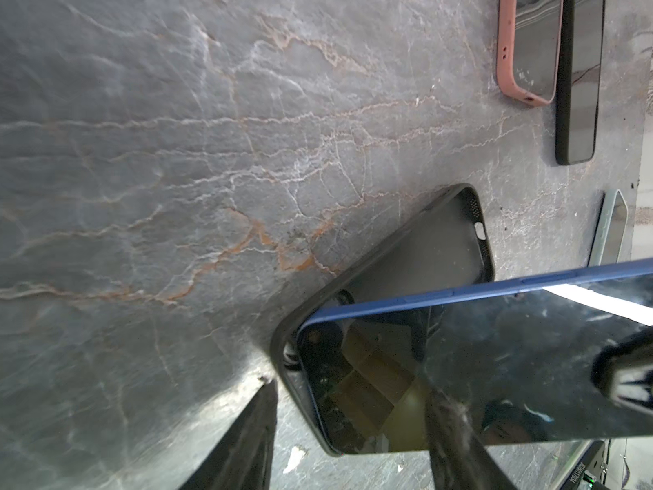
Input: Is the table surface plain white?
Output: No, it's grey and veined.
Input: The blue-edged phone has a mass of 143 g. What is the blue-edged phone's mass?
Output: The blue-edged phone's mass is 143 g.
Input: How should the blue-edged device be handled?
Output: Grip it gently by its edges so the glossy screen isn't scratched or pressed hard.
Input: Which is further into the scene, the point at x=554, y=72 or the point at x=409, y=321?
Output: the point at x=554, y=72
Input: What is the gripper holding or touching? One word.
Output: Phone
